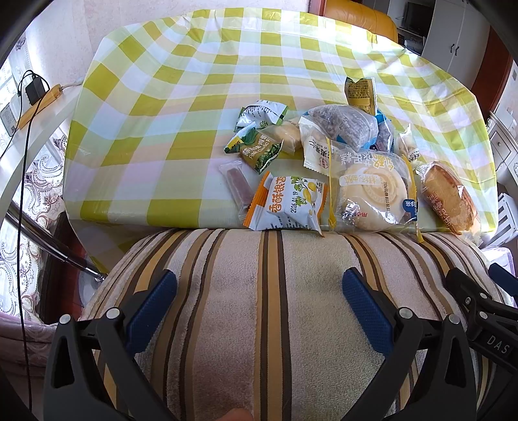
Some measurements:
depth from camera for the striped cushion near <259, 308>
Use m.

0.096 meters

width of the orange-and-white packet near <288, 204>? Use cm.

6.1 centimeters

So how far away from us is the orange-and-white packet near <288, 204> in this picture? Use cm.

15.3 centimeters

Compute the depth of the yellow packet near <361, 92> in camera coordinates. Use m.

0.179 meters

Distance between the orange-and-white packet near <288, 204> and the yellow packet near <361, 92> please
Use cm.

16.8 centimeters

